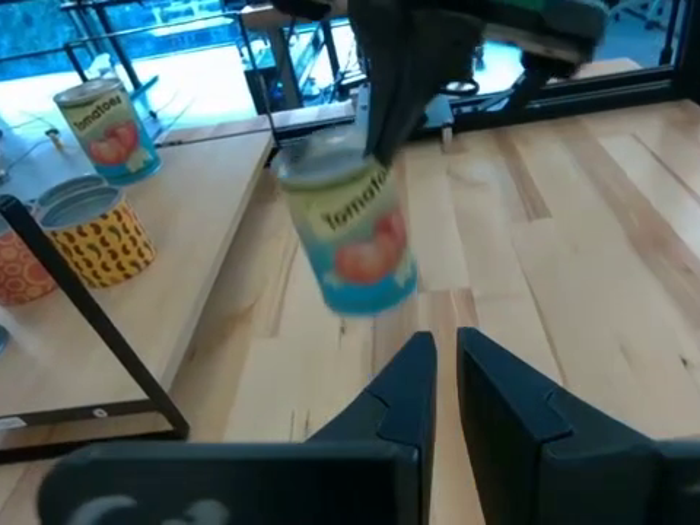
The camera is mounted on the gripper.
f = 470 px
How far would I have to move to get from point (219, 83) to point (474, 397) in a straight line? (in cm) They're about 376.5 cm apart.
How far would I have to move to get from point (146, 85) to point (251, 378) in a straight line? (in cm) They're about 392.0 cm apart.
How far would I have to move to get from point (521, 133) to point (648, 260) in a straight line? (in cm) They're about 27.0 cm apart.
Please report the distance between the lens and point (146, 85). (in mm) Roughly 3710 mm.
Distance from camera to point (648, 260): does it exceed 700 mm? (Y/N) N.
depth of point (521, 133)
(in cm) Estimated at 57.1 cm.
